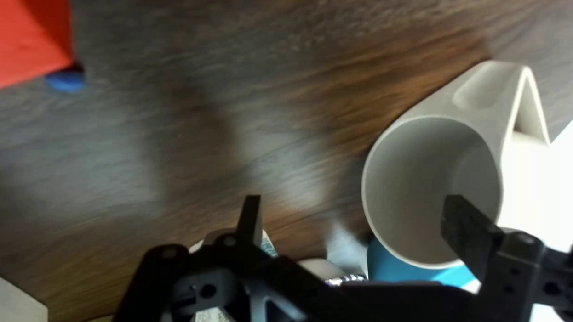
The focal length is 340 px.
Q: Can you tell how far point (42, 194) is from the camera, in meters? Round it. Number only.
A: 0.13
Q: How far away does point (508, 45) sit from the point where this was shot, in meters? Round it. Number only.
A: 0.17
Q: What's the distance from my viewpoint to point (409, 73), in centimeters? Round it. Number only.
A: 16
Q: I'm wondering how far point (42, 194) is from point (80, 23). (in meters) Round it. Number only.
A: 0.08
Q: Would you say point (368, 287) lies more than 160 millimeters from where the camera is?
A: no
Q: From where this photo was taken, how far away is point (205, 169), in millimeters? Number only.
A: 158
